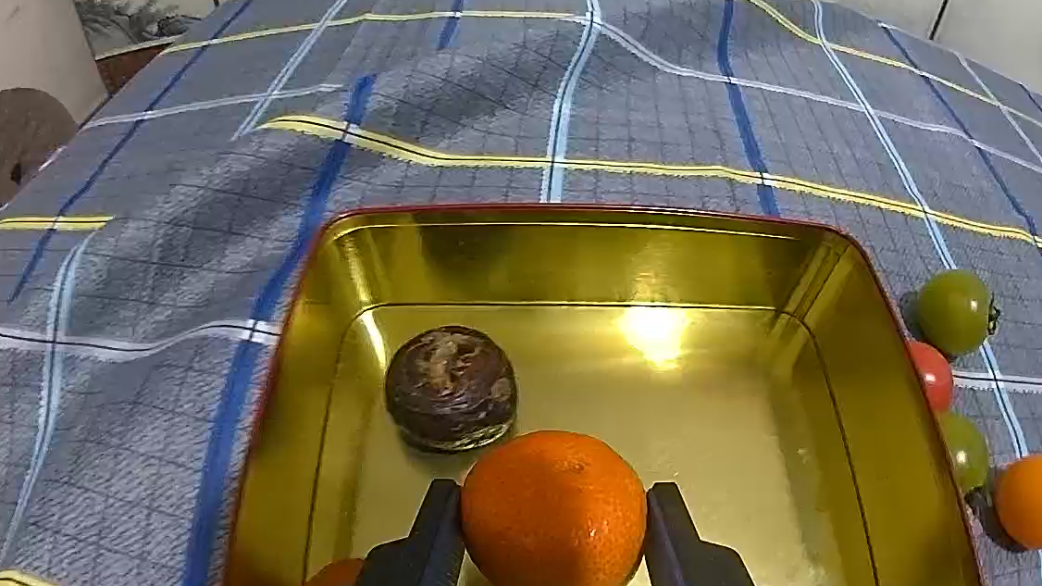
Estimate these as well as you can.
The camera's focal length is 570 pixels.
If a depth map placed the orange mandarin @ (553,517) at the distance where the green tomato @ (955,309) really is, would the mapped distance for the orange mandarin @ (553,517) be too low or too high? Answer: too high
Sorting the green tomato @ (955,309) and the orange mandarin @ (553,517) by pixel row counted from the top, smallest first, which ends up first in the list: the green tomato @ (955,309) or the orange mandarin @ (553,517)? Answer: the green tomato
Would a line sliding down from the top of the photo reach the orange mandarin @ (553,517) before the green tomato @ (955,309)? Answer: no
